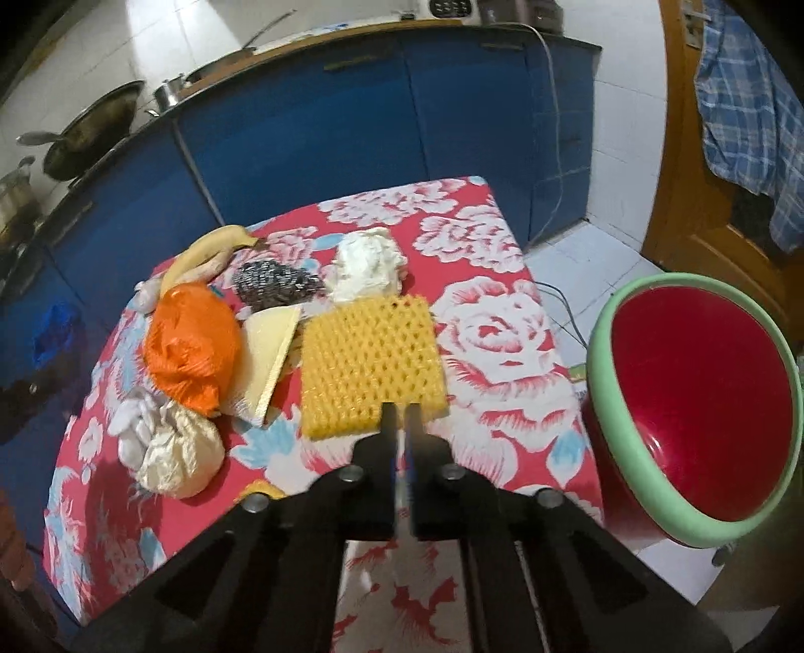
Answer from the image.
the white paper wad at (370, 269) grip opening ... 5.4 centimeters
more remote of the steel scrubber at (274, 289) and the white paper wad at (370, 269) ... the steel scrubber
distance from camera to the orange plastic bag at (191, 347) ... 14.8 centimeters
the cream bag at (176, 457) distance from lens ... 12.8 centimeters
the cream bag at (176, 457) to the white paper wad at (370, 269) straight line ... 16.5 centimeters
